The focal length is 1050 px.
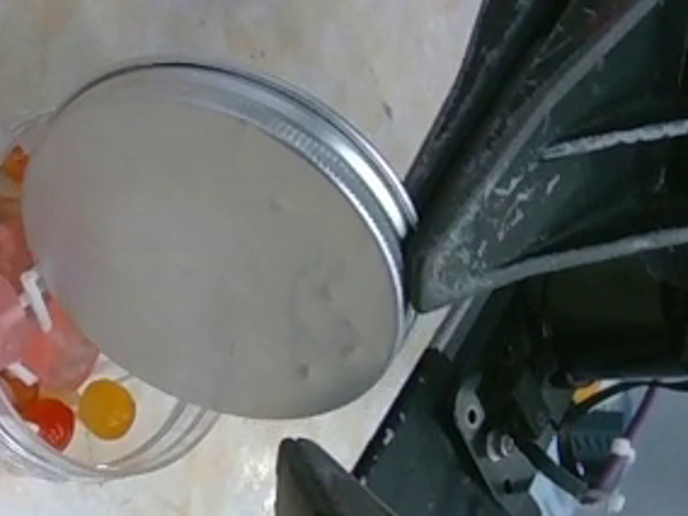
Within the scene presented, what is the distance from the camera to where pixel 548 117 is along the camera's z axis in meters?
0.202

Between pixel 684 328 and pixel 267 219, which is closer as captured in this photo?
pixel 267 219

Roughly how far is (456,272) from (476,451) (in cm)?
25.9

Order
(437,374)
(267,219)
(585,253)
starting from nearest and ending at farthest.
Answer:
(267,219)
(585,253)
(437,374)

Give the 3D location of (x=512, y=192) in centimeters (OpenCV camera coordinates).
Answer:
(2.9, -1.2, 20.2)

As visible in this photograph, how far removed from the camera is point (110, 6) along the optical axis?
12.33 inches

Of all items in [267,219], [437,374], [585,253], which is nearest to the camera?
[267,219]

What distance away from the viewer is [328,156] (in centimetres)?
18.3

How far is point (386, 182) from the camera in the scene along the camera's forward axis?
191mm

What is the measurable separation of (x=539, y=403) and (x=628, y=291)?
0.194 feet

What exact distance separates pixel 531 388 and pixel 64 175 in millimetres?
309

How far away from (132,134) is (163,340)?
0.146 feet

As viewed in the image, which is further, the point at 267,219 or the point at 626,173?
the point at 626,173

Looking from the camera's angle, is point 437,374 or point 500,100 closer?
point 500,100

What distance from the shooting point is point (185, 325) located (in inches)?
8.19

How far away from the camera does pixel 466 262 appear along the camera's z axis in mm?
200

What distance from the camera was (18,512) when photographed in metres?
0.267

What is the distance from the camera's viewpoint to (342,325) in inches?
7.87

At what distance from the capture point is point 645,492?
1.938 feet

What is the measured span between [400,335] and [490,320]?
27.1 centimetres

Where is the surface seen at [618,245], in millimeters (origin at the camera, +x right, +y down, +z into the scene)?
(53, -2, 225)

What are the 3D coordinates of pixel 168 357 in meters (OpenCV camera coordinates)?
(-0.036, 0.020, 0.213)
